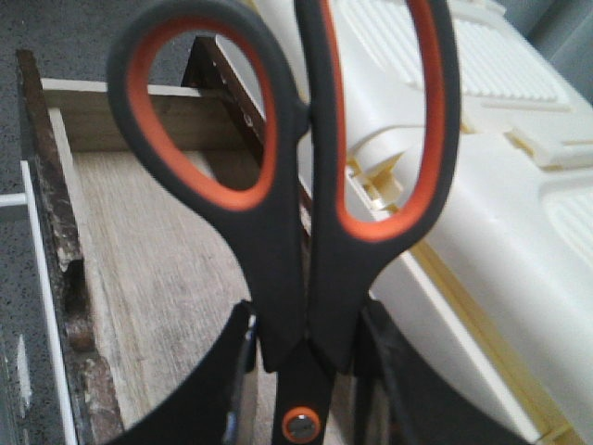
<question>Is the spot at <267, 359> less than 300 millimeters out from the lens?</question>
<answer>Yes</answer>
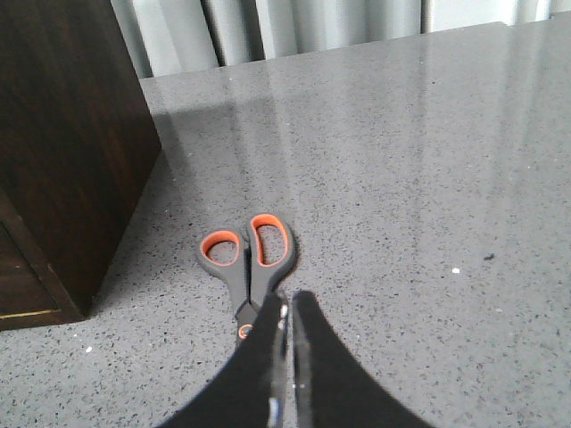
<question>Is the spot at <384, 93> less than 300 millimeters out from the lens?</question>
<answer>No</answer>
